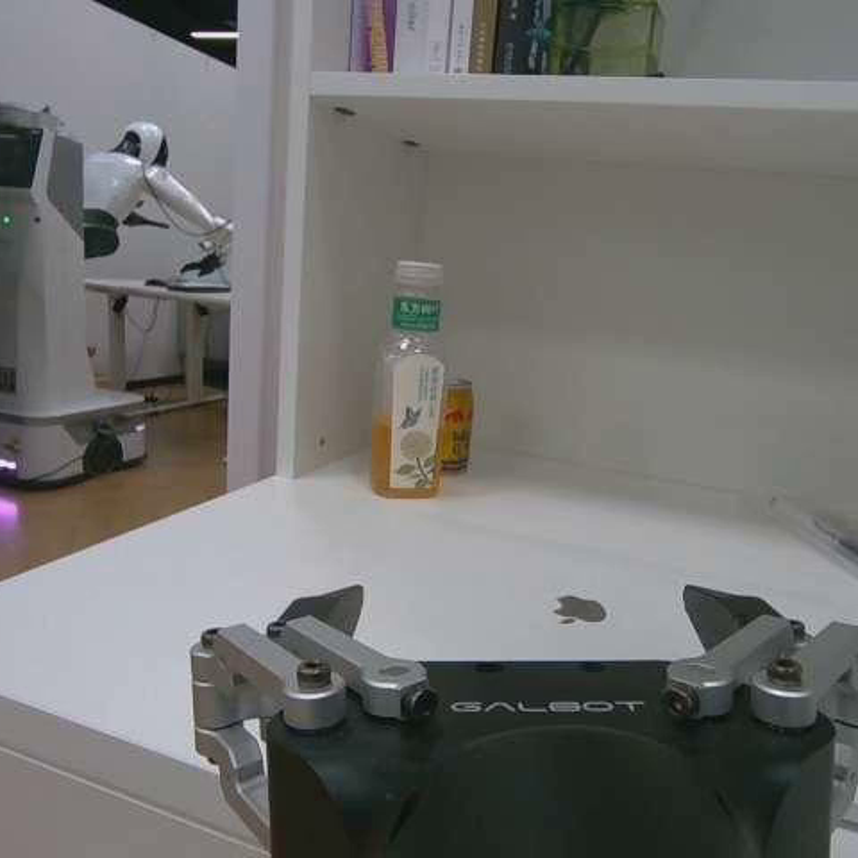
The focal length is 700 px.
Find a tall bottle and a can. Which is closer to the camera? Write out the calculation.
Tall bottle: pixel (408, 374), depth ≈ 59.2 cm
Can: pixel (460, 394), depth ≈ 68.9 cm
Comparison: 59.2 < 68.9
Closer: tall bottle
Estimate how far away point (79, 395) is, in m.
2.733
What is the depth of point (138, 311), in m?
4.193
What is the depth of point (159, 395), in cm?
424.3
